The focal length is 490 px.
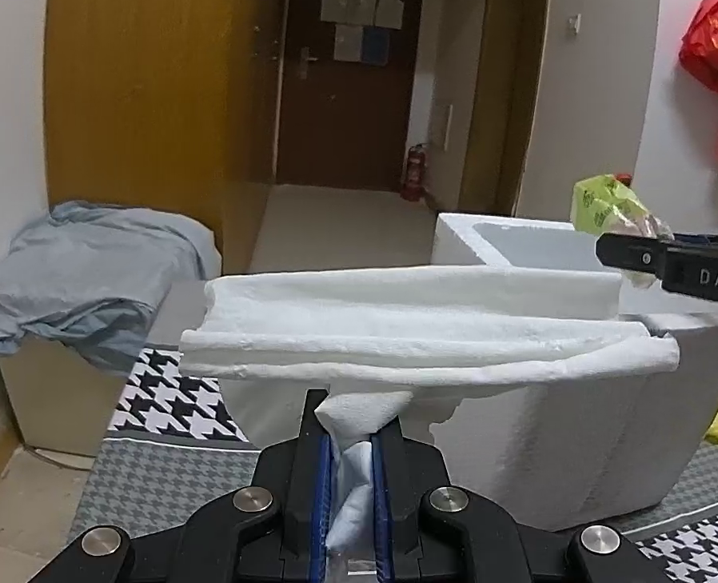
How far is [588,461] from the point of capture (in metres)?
0.250

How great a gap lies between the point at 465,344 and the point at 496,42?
9.692ft

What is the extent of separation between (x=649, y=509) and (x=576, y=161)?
1.680 m

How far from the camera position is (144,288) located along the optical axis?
1.032 meters

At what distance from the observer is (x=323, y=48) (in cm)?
346.2

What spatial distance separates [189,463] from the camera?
1.044ft

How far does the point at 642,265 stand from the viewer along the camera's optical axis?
0.222 metres

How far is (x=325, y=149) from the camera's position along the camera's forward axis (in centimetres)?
382.0

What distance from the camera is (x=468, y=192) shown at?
117.03 inches

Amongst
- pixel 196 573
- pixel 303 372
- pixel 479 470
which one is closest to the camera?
pixel 196 573

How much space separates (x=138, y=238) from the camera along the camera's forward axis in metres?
1.231

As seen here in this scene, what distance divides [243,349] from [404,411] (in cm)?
3.9

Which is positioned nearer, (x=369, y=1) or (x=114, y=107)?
(x=114, y=107)

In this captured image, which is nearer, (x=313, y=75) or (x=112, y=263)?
(x=112, y=263)

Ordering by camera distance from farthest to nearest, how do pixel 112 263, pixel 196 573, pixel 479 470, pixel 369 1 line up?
1. pixel 369 1
2. pixel 112 263
3. pixel 479 470
4. pixel 196 573

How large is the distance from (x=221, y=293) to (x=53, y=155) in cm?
151.0

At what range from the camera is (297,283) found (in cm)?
12.5

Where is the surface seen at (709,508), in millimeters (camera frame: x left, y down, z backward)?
(-282, 176, -293)

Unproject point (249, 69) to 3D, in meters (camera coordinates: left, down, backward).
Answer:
(0.421, -0.859, -1.738)

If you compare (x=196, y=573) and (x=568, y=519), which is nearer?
(x=196, y=573)

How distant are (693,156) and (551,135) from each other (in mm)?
672

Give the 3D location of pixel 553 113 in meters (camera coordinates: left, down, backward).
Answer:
(-0.825, -0.744, -1.865)

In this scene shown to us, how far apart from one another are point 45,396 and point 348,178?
321.9cm
